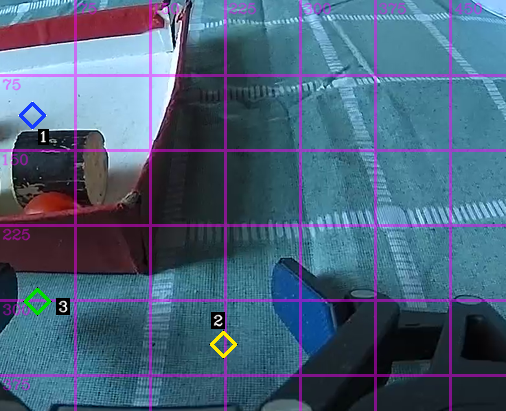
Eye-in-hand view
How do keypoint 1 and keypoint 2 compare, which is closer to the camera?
Keypoint 2.

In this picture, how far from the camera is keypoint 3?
Approx. 16.0cm.

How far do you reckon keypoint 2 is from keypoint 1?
Approx. 18.3cm.

